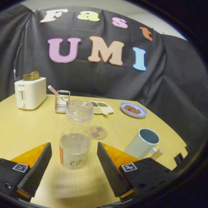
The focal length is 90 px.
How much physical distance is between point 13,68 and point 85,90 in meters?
0.73

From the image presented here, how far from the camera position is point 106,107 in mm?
561

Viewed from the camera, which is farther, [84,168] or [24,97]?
[24,97]

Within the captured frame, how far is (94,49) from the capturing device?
28.92 inches

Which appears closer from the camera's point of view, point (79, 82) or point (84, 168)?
point (84, 168)

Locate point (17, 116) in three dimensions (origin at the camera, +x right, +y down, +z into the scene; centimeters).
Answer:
(-37.7, 5.9, 28.4)

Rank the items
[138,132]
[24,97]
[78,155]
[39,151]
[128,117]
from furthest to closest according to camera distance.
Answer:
[128,117] > [24,97] > [138,132] > [78,155] > [39,151]

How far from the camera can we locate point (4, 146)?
0.13 m

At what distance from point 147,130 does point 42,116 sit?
0.42 metres

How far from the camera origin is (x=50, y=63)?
0.67m

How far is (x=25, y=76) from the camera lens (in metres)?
0.34

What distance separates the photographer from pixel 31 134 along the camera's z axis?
0.23 m

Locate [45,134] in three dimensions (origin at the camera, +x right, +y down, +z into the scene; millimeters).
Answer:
(-189, 118, 254)

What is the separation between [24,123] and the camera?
0.857 feet

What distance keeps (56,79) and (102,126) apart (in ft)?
2.13

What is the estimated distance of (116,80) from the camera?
89.7cm

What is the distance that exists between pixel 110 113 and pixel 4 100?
69.2cm

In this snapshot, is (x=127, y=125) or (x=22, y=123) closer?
(x=22, y=123)

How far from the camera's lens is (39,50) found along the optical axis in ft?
1.89

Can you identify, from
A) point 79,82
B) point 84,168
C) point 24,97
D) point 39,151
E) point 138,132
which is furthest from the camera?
point 79,82

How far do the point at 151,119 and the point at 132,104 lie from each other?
199 mm

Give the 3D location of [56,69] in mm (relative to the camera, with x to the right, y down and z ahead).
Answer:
(-393, -353, 708)

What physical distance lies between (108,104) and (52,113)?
15.11 inches
